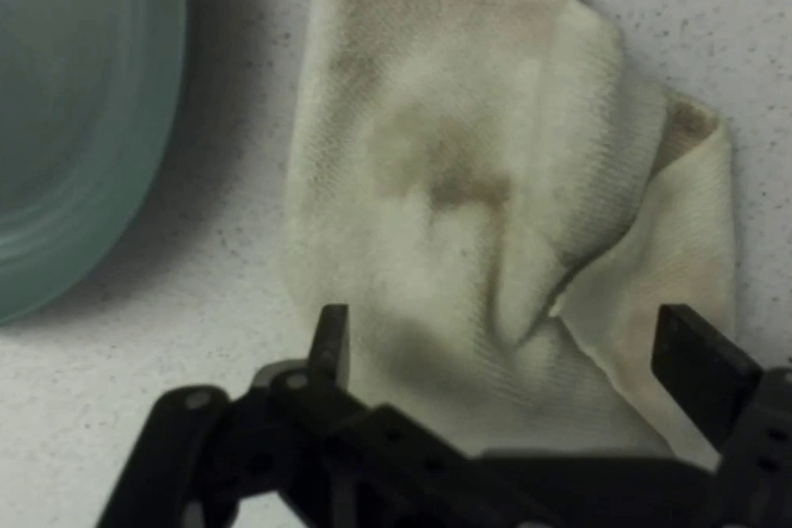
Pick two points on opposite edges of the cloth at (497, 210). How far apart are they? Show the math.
Physical size ≈ 13.9 cm
Opposite edges: (287, 200), (731, 222)
Apparent size = √((731 − 287)² + (222 − 200)²) = 445 px
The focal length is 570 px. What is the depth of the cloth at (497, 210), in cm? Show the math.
Distance = focal length × physical size ÷ apparent size = 570 × 13.9 ÷ 445 = 17.8 cm
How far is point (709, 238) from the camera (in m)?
0.18
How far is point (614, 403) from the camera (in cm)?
18.7
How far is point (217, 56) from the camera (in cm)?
19.3
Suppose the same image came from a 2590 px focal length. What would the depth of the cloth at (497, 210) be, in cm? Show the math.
Distance = focal length × physical size ÷ apparent size = 2590 × 13.9 ÷ 445 = 80.9 cm
